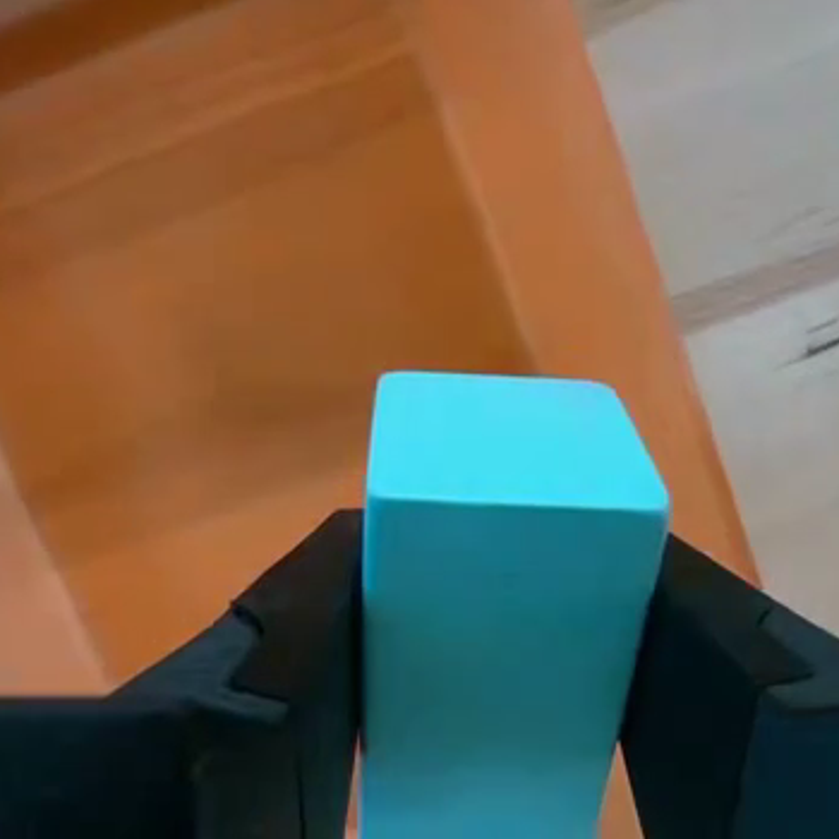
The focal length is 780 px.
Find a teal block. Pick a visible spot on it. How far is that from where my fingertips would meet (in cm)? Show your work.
Where the fingertips would meet: pixel (482, 550), depth ≈ 11.0 cm
Teal block: pixel (514, 530), depth ≈ 7.5 cm
Ahead = object depth - fingertip depth = 7.5 - 11.0 = -3.5 cm
Right of the fingertips ≈ 0.0 cm
Down from the fingertips ≈ -0.8 cm
Distance = sqrt(ahead^2 + right^2 + down^2) = sqrt((-3.5)^2 + 0.0^2 + (-0.8)^2) = 3.6 cm
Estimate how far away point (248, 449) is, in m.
0.16
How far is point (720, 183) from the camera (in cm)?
15.3
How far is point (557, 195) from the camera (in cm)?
15.3
